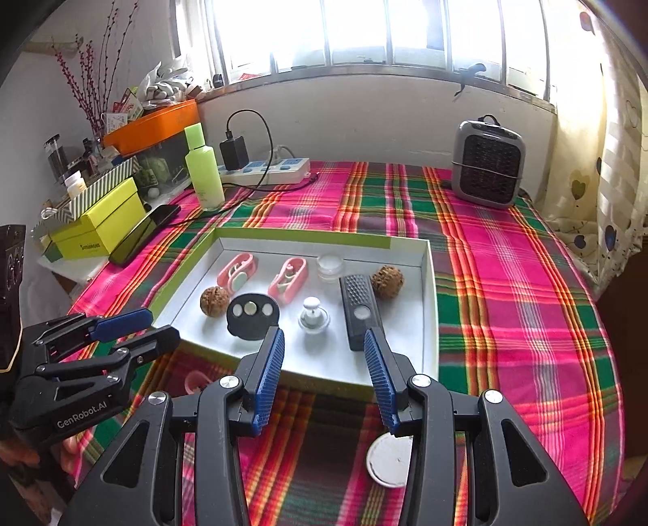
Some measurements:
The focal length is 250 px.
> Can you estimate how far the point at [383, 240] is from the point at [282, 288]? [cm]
10.6 centimeters
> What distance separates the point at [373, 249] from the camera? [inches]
9.6 inches
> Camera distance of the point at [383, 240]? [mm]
234 millimeters
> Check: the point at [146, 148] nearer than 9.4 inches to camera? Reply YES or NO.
NO
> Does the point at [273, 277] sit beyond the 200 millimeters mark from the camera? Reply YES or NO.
YES
